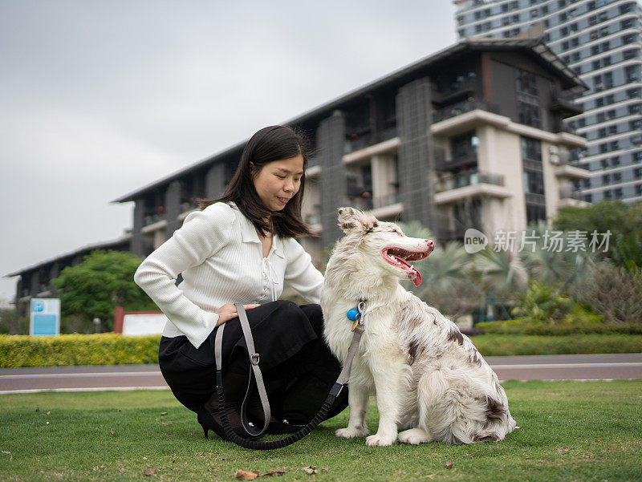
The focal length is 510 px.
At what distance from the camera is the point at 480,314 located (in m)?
27.2

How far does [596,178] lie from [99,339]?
72.1 m

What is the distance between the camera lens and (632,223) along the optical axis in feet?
103

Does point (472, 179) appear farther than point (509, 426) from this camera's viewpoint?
Yes

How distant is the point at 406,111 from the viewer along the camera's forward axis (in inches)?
1378

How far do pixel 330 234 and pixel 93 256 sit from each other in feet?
75.6

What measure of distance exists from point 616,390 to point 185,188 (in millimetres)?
51996

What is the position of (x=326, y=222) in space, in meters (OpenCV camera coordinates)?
(0.40, -1.41, 39.31)

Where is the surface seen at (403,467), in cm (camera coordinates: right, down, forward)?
(42, 114, 259)

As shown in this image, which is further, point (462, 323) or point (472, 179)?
point (472, 179)

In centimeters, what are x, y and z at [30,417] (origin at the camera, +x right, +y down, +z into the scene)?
(-268, 163, 474)

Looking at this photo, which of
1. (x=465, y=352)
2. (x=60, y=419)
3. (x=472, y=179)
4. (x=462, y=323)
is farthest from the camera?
(x=472, y=179)

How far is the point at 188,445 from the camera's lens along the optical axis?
323 centimetres

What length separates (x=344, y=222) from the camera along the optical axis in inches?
139

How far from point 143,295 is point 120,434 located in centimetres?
4493

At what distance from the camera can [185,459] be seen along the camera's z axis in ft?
9.34

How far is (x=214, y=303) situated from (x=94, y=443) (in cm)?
118

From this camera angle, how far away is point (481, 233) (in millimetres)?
27781

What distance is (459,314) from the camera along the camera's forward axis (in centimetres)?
2233

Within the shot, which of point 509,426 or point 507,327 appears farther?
point 507,327

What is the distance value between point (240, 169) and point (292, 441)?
1888 mm

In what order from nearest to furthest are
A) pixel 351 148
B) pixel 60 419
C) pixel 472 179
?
pixel 60 419 → pixel 472 179 → pixel 351 148

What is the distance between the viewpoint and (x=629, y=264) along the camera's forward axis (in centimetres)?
1986
